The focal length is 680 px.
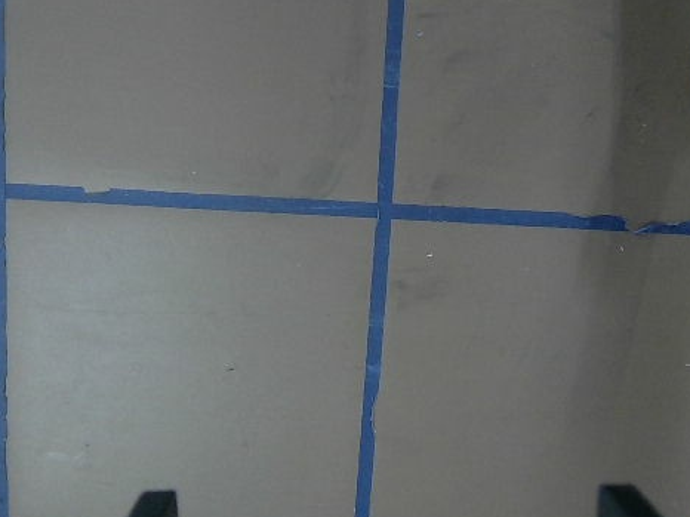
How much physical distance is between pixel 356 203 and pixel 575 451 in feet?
0.73

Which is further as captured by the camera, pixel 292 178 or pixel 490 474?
pixel 490 474

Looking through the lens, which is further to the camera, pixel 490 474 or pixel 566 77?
pixel 490 474

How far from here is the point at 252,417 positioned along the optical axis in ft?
1.50

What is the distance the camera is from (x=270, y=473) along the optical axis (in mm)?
462

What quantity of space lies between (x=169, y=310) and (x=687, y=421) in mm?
350

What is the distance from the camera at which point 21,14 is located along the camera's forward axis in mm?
414

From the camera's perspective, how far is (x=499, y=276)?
44.2 cm

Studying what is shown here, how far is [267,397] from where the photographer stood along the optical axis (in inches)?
17.88

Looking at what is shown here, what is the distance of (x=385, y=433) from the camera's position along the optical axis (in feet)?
1.50

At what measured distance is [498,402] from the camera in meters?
0.46

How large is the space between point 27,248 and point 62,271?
0.03 m

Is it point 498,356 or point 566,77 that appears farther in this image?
point 498,356

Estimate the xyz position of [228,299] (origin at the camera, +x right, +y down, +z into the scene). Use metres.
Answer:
(-0.075, 0.027, 0.443)

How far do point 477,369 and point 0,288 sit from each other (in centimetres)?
31.5

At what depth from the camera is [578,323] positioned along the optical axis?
1.466 feet

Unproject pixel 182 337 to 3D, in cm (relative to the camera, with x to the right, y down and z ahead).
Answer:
(-10.6, 5.1, 44.7)

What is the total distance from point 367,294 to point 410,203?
0.06 m

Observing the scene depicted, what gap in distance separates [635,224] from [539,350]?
0.331ft

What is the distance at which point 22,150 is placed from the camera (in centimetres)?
42.7

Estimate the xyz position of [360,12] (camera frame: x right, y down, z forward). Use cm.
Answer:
(0.9, -15.0, 41.5)
